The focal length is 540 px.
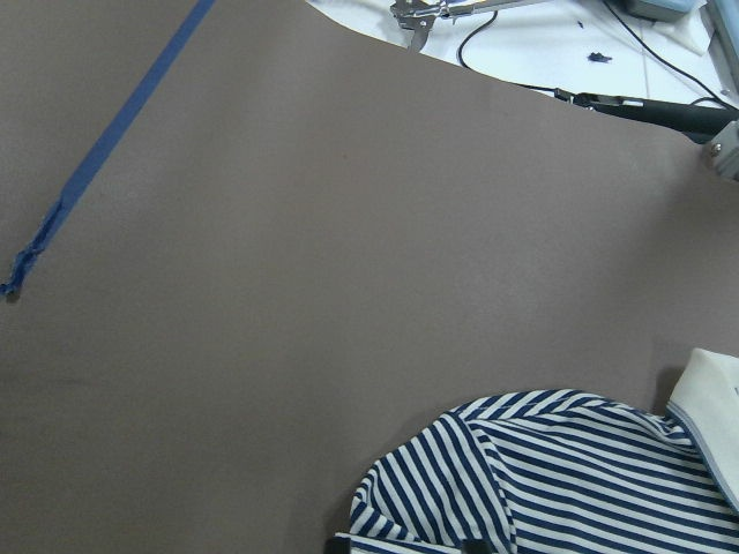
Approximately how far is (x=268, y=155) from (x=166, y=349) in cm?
12.5

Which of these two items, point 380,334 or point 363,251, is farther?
point 363,251

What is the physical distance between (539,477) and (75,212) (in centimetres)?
24.8

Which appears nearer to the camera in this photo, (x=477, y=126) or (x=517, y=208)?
(x=517, y=208)

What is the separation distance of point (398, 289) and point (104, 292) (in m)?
0.139

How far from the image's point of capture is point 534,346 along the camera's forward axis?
27.7 centimetres

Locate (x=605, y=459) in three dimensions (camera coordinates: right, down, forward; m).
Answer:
(0.109, 0.083, 0.248)

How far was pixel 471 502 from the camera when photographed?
8.56 inches

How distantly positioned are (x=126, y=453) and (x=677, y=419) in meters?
0.253

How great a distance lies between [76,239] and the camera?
25.2 centimetres

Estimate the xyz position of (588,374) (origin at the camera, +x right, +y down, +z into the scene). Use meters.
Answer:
(0.112, 0.049, 0.276)

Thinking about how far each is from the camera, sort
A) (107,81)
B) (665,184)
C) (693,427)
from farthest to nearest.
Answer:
(665,184) → (107,81) → (693,427)

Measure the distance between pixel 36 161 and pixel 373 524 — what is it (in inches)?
9.34

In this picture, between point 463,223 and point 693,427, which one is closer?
point 693,427

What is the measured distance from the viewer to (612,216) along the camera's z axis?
33.7cm

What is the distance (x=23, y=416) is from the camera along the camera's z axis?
0.210m

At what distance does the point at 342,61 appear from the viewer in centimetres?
35.6

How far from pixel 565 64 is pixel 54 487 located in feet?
2.015

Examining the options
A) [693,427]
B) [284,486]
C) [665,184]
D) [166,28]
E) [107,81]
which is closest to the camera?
[284,486]

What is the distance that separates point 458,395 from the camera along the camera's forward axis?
0.834ft

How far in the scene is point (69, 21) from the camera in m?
0.323

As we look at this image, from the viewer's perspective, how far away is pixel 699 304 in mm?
317

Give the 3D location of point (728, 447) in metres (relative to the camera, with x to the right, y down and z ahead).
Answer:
(0.171, 0.080, 0.255)
